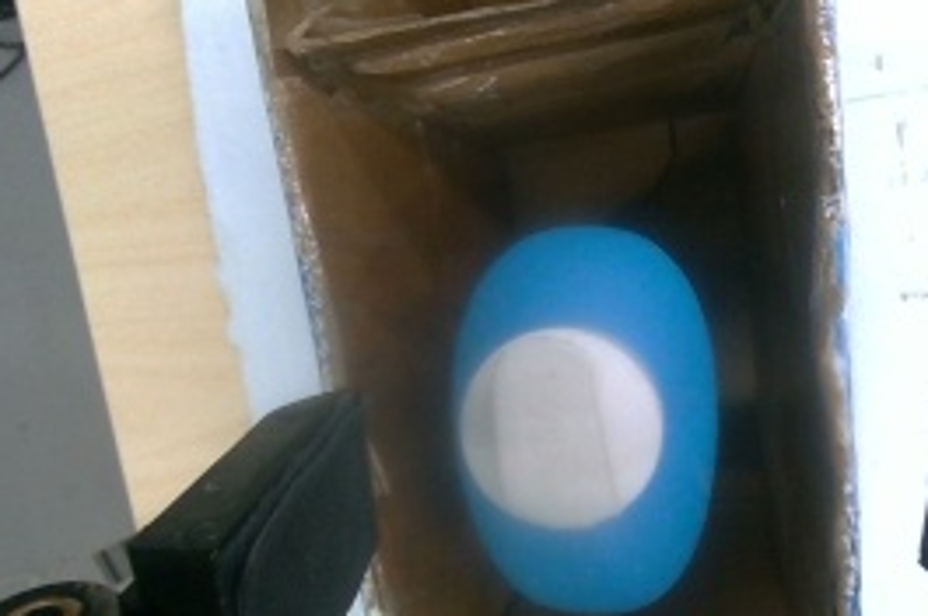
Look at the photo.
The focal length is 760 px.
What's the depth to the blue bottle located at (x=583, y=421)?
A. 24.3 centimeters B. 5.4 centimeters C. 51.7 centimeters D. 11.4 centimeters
D. 11.4 centimeters
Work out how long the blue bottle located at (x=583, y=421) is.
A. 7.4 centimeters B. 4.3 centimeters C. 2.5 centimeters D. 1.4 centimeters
A. 7.4 centimeters
